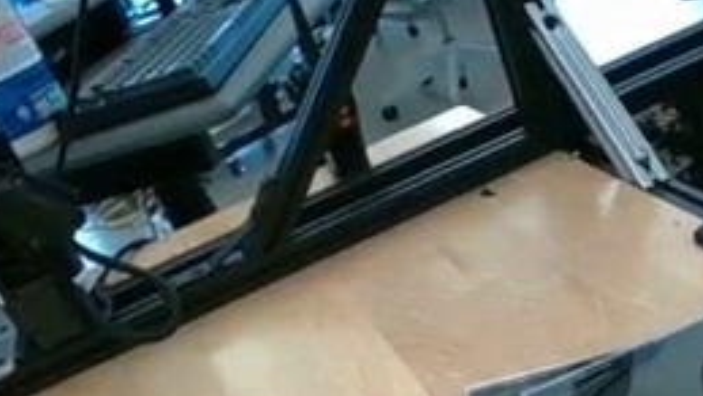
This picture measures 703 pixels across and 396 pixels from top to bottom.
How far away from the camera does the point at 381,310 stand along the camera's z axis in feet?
1.66

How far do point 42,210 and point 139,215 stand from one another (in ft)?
0.92

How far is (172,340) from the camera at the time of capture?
57.0 centimetres

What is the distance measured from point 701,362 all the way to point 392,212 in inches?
11.31

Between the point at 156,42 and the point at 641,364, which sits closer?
the point at 641,364

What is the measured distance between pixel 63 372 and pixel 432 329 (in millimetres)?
250

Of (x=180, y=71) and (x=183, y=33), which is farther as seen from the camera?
(x=183, y=33)

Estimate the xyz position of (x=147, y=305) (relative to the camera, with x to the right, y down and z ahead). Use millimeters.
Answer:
(-129, 70, 583)

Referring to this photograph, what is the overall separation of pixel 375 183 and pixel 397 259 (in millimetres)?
93

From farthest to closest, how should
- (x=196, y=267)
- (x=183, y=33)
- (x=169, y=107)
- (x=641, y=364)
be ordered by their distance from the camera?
(x=183, y=33) > (x=169, y=107) > (x=196, y=267) > (x=641, y=364)

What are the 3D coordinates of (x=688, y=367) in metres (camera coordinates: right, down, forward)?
(0.141, 0.070, 0.349)

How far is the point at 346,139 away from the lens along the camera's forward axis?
654 mm

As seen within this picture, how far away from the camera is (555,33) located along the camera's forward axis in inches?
22.84

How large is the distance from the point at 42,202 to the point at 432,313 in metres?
0.25

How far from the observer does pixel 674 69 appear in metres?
0.63

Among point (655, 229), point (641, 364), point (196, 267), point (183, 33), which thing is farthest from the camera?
point (183, 33)

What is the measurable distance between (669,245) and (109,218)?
21.47 inches

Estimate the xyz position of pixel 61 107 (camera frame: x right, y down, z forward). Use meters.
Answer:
(-0.259, -0.079, 0.848)

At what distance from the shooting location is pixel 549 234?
51.6 centimetres

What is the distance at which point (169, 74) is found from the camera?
82.1 cm

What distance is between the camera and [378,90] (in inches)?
125.35

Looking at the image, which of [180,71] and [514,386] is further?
[180,71]

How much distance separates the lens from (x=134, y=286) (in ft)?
1.99
